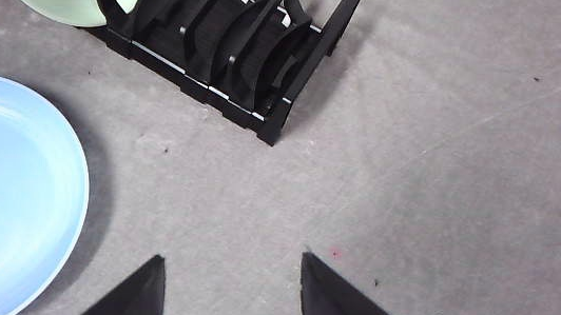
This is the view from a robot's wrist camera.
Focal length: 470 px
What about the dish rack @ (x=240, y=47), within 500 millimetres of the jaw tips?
Yes.

